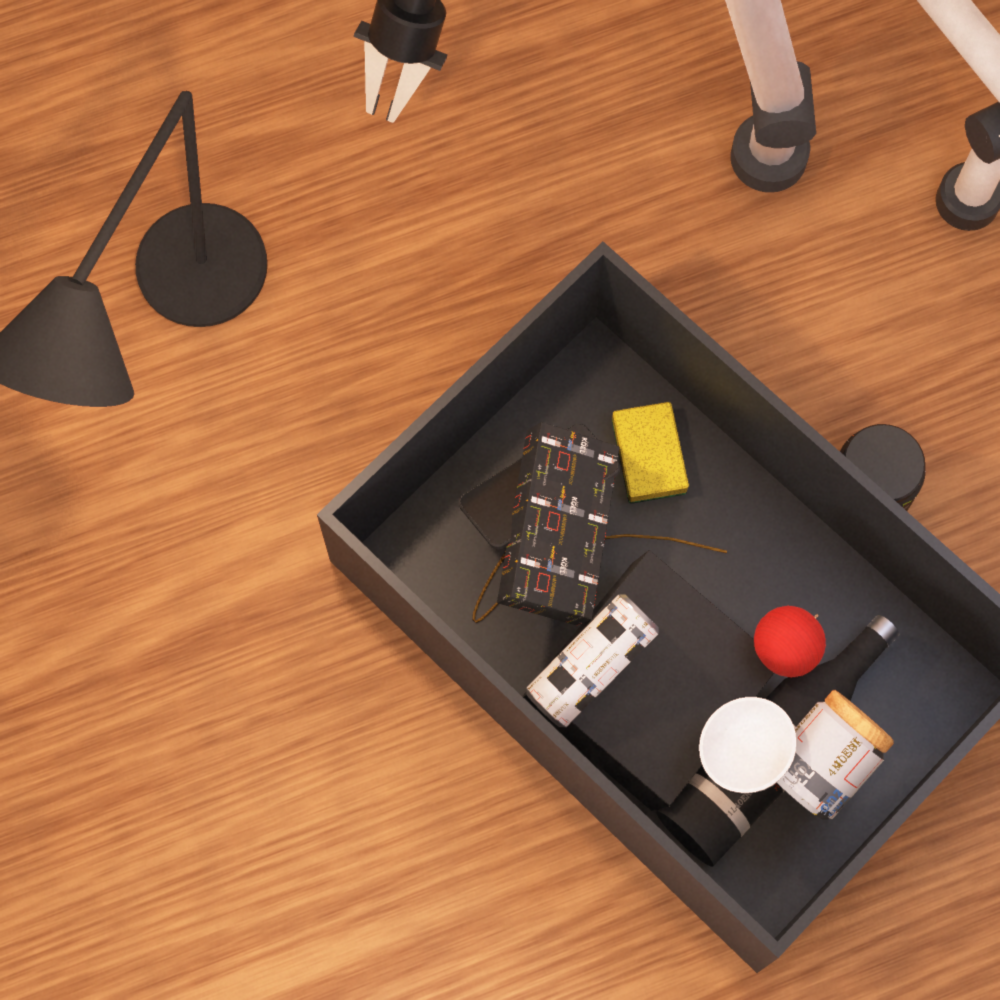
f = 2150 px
**Question:** Is the can at (592, 661) more than 1 metre from where the picture was taken? Format: JSON
**Answer:** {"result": true}

**Question:** Could you estimate how far the sponge at (650, 452) is from the camera? (in metres) Format: JSON
**Answer:** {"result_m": 2.24}

**Question:** How much distance separates the camera from the box at (558, 525)? (in metres) Format: JSON
**Answer:** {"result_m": 2.11}

**Question:** How long would a straight line from the box at (558, 525) to the surface at (234, 210) be? (in metres) Format: JSON
**Answer:** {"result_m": 0.54}

**Question:** how far is the sponge at (650, 452) from the can at (592, 661) in real life
(in metres) Format: JSON
**Answer:** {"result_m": 0.30}

**Question:** Figure out whether the surface at (99, 235) or the surface at (882, 274) is nearer the camera. Format: JSON
**Answer:** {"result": "surface at (99, 235)"}

